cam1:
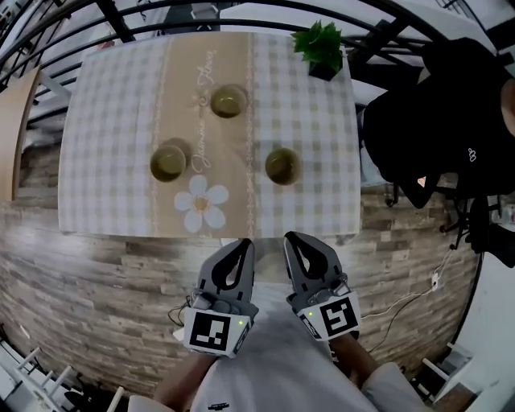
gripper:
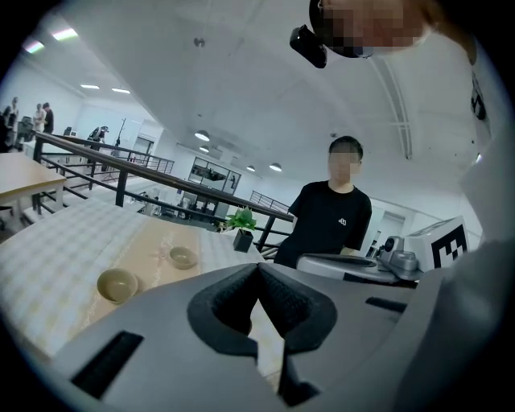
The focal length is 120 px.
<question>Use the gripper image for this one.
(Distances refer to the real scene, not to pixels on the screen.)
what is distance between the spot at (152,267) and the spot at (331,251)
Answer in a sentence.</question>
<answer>The spot at (152,267) and the spot at (331,251) are 77.5 cm apart.</answer>
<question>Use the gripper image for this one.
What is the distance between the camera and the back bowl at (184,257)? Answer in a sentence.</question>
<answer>From where the picture was taken, the back bowl at (184,257) is about 44.7 cm away.</answer>
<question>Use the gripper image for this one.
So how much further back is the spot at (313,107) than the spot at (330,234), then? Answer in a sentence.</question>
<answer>Behind the spot at (330,234), at a greater camera distance, sits the spot at (313,107), by 166.1 cm.</answer>
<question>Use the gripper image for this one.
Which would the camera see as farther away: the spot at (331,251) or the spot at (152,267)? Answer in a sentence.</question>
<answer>Between the spot at (331,251) and the spot at (152,267), the greater distance from the camera belongs to the spot at (331,251).</answer>
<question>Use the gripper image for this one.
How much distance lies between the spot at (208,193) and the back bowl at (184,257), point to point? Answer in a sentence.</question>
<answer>The direct distance between the spot at (208,193) and the back bowl at (184,257) works out to 56.5 cm.</answer>
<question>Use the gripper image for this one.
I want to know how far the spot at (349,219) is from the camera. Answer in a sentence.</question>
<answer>As far as I can tell, the spot at (349,219) is 50.0 cm from the camera.</answer>
